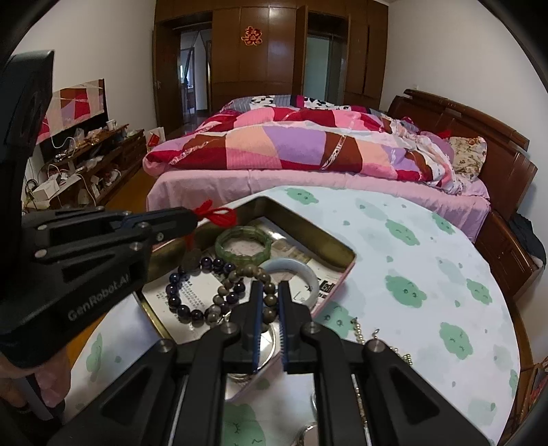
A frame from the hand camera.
**Is the spot at [303, 240] farther from the camera than the spot at [157, 117], or is it the other way around? Use a full sentence.**
Seen from the camera, of the spot at [303, 240] and the spot at [157, 117] the further one is the spot at [157, 117].

**Which is closer: the spot at [402, 308], the spot at [111, 154]? Use a full sentence.**
Depth-wise, of the spot at [402, 308] and the spot at [111, 154], the nearer is the spot at [402, 308].

**Depth-wise, the spot at [337, 316] or the spot at [254, 219]: which comes first? Use a full sentence.**
Of the spot at [337, 316] and the spot at [254, 219], the lower depth value goes to the spot at [337, 316].

**Where along the depth axis is the spot at [208, 183], counting from the camera? No need to be exact. Use a full sentence.**
In camera coordinates, the spot at [208, 183] has a depth of 76 cm.

**Distance, the spot at [303, 240] to the spot at [402, 308]? No need to be exact. Use a full sentence.**
The actual distance between the spot at [303, 240] and the spot at [402, 308] is close to 16 cm.

**Let me check the distance from the spot at [254, 219] to the spot at [337, 316]. No need to be exact. Use a full sentence.**
The real-world distance between the spot at [254, 219] and the spot at [337, 316] is approximately 17 cm.

